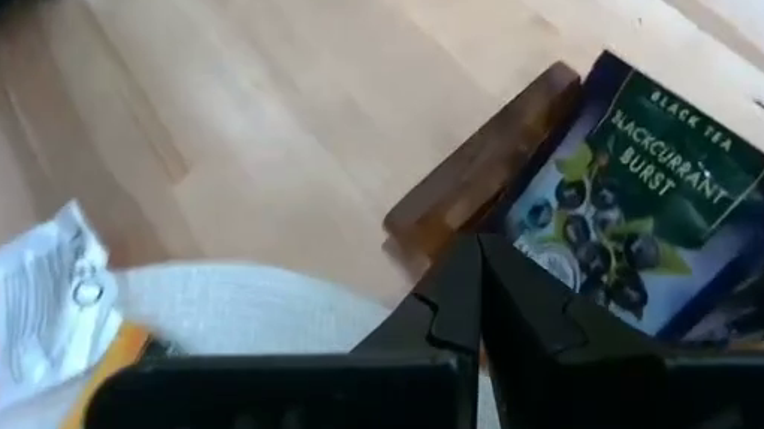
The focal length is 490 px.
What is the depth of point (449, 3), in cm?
22.8
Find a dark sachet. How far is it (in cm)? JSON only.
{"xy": [649, 207], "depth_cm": 11.5}
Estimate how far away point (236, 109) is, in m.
0.22
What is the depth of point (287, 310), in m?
0.18
